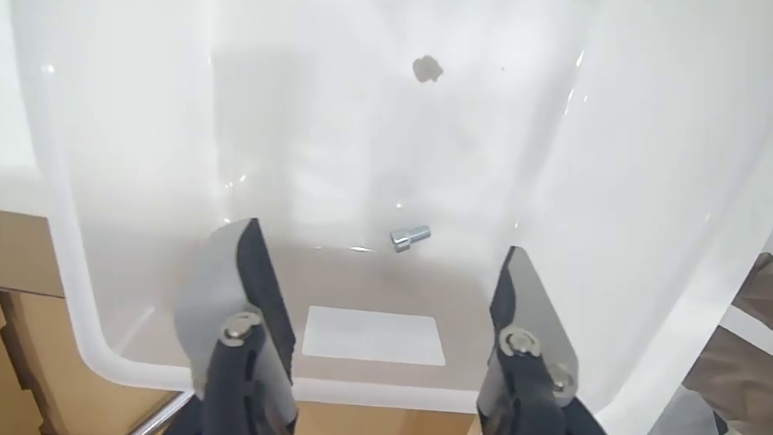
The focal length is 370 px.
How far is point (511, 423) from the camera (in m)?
0.074
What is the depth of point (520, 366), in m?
0.085
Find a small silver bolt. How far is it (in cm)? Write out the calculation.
Position in the image: (411, 238)
Edges: (392, 243), (430, 229)
Size in pixels = √((430 - 392)² + (243 - 229)²) = 40 px
Actual size ≈ 2.3 cm
Depth = focal length × actual size / size in pixels = 370 × 2.3 / 40 = 21.3 cm
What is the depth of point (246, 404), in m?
0.076
